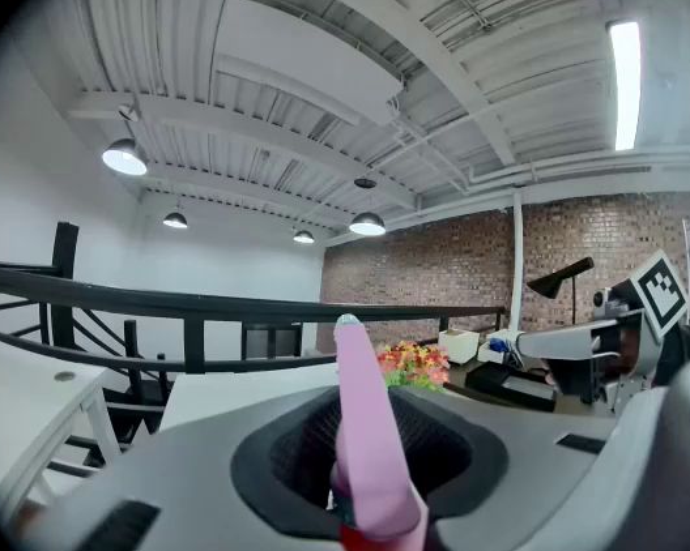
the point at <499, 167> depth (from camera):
2.3 meters
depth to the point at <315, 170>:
3.3 meters
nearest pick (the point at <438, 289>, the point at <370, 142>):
the point at <370, 142>
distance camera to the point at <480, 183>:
2.5 meters
